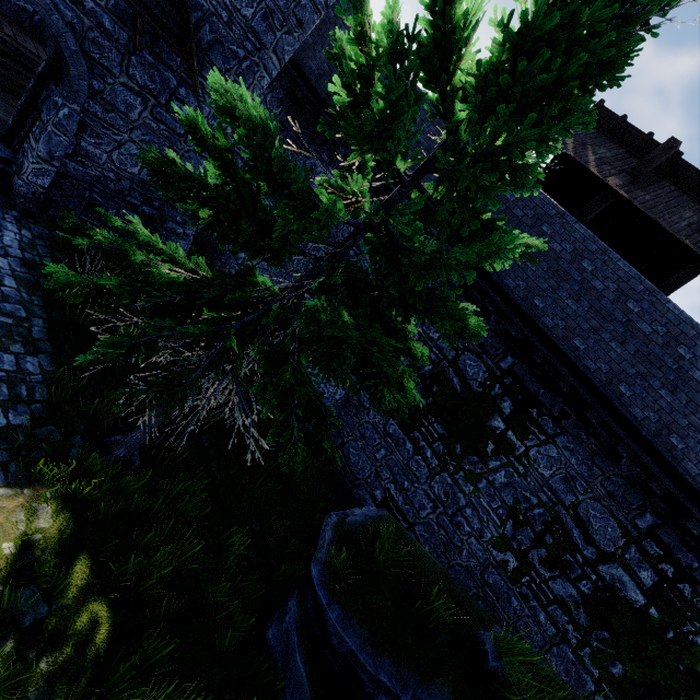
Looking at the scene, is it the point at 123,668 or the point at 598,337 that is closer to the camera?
the point at 123,668

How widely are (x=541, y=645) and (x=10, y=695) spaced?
1117cm

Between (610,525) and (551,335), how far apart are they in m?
5.07

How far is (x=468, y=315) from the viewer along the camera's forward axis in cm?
455

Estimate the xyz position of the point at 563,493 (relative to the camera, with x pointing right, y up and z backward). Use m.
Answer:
(5.78, -3.89, -9.47)

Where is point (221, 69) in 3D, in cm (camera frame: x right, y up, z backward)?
(-334, 730, -910)

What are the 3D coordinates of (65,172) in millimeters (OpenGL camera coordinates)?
(-7352, 4586, -9031)

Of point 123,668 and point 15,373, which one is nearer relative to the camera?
point 123,668

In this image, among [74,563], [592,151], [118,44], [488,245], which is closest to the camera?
[488,245]

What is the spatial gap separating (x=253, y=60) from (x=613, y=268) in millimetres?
10969

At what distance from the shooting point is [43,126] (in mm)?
8305

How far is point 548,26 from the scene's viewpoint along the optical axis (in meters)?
3.01

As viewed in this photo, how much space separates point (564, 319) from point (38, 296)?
12560 millimetres

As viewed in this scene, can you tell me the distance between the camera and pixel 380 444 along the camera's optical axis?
38.9 feet

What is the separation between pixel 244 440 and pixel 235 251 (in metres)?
6.41

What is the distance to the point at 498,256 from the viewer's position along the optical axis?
10.9 feet

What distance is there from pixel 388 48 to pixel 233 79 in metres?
8.70

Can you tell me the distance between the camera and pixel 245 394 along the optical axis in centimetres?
1073

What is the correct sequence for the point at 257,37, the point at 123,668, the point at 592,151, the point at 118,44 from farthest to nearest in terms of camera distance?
the point at 592,151 > the point at 257,37 > the point at 118,44 > the point at 123,668

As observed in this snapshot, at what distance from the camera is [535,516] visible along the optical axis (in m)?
9.70

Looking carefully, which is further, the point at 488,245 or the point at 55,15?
the point at 55,15

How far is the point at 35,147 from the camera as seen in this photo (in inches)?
329

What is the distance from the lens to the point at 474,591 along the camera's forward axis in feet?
33.3
